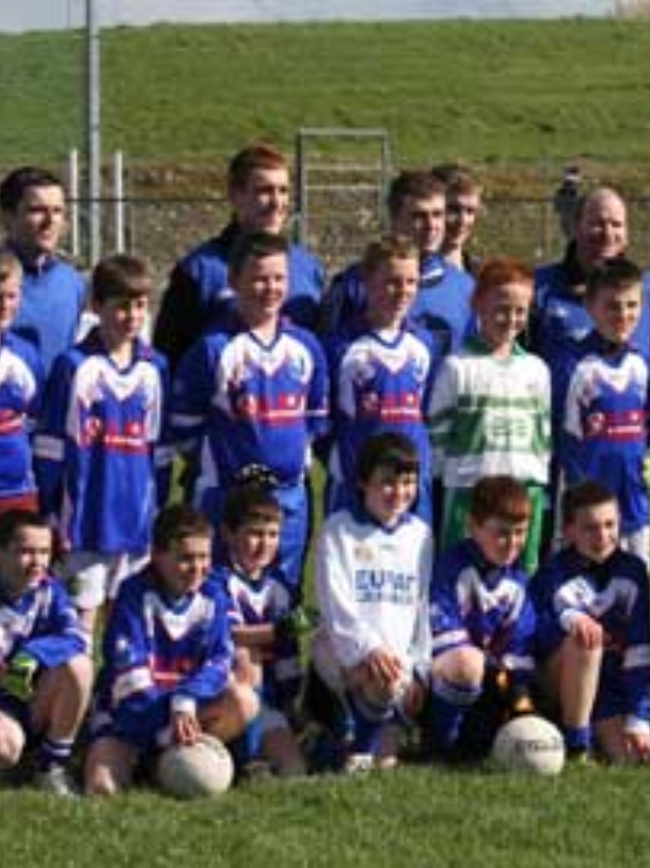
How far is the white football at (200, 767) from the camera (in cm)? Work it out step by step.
Edges: (156, 769), (235, 769)
Real size ≈ 23.5 cm
Size in pixels = 235 - 156 = 79 px
Focal length ≈ 2440 px
Depth = focal length · real size / size in pixels = 2440 · 23.5 / 79 = 725.8 cm
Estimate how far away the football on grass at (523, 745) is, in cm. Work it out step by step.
Edges: (490, 751), (565, 751)
Real size ≈ 23.6 cm
Size in pixels = 565 - 490 = 75 px
Depth = focal length · real size / size in pixels = 2440 · 23.6 / 75 = 767.8 cm
